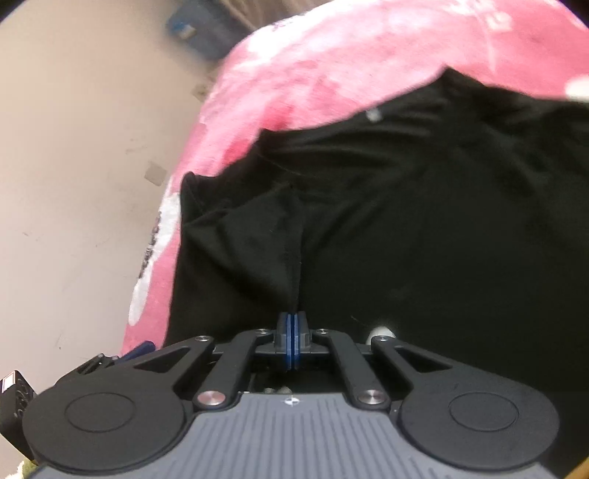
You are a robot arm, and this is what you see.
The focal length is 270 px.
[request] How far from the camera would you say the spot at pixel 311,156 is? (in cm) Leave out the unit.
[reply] 22.9
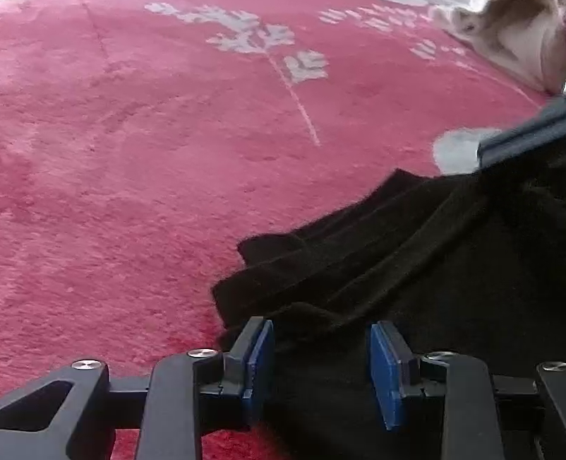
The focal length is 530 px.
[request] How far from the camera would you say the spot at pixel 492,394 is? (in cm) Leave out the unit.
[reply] 8.4
